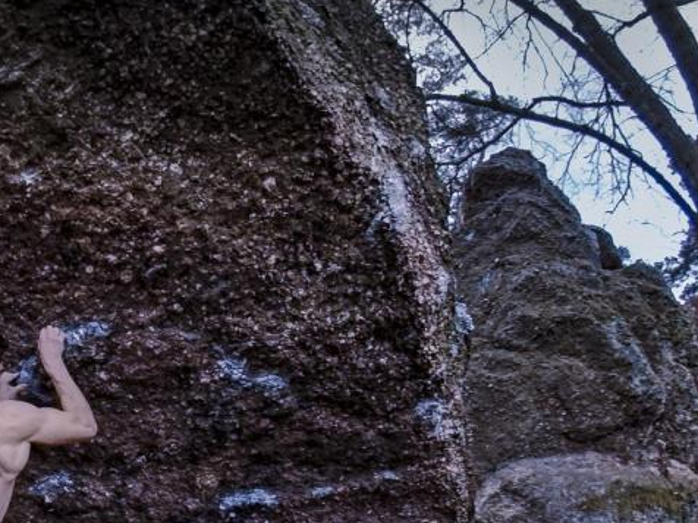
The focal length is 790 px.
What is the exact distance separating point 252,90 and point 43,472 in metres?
2.10

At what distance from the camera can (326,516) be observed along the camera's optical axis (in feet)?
13.5

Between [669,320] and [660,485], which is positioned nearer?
[660,485]

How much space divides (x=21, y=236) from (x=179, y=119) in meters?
0.90

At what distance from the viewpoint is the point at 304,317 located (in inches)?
147

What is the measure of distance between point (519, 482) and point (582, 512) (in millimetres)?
507

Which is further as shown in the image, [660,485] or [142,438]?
[660,485]

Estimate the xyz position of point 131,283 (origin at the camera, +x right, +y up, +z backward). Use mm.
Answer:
(-1031, -103, -3574)

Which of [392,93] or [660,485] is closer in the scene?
[392,93]

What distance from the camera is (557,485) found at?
21.0ft

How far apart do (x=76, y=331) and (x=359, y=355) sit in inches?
53.8

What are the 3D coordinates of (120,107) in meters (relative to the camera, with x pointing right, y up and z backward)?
(-1.05, 0.69, -3.51)

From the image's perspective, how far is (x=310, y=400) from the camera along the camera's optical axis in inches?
153

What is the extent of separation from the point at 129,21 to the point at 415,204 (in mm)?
1611

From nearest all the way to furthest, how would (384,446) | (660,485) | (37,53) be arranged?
(37,53), (384,446), (660,485)

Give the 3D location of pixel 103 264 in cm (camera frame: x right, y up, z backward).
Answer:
(-115, -1, -354)

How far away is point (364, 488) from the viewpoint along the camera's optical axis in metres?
4.10

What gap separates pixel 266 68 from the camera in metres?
3.58

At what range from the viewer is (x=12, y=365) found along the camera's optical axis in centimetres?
352

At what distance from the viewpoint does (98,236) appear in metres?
3.51

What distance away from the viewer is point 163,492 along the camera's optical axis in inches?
152

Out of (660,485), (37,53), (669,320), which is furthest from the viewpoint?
(669,320)

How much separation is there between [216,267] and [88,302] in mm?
624
